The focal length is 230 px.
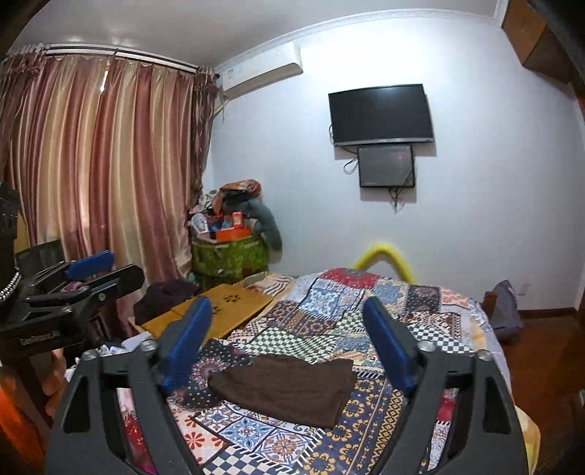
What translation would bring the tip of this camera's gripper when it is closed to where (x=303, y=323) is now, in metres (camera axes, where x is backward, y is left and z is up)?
(-0.611, -0.058, -0.239)

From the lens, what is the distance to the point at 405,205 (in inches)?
54.61

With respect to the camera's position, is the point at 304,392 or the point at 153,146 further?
the point at 153,146

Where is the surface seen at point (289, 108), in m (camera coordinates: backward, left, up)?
(-1.655, -0.028, 1.132)

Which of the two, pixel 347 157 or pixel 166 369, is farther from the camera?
pixel 347 157

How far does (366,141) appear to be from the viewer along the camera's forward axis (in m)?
1.358

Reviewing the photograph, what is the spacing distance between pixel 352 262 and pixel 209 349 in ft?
4.434

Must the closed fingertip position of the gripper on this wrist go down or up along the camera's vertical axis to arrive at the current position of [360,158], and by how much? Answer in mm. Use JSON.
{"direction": "up", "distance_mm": 618}

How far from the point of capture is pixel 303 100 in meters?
1.577

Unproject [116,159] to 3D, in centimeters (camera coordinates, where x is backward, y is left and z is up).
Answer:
(-127.5, 129.4, 63.9)

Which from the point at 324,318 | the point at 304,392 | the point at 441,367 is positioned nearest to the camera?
the point at 441,367

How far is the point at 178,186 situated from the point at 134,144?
1.912 feet

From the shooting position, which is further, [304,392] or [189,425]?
[304,392]

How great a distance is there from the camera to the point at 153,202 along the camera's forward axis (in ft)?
5.215

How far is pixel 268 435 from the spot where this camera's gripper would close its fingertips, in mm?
275

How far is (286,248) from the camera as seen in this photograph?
195.4 centimetres

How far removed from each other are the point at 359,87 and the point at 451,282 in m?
1.584

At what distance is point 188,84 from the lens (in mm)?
1766

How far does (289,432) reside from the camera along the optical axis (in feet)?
0.816

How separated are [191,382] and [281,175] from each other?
1.676m

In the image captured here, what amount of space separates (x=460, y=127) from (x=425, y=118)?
0.900 ft

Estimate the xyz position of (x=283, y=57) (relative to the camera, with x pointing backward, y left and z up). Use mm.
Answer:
(-1417, 21, 1559)

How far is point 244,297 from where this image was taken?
1000 millimetres

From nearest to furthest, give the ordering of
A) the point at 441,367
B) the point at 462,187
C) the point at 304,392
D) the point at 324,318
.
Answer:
1. the point at 441,367
2. the point at 304,392
3. the point at 324,318
4. the point at 462,187

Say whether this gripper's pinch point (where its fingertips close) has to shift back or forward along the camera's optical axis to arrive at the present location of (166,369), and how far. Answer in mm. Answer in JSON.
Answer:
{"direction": "back", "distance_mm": 59}

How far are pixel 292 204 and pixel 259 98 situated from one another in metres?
1.068

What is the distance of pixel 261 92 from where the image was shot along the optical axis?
174.6 cm
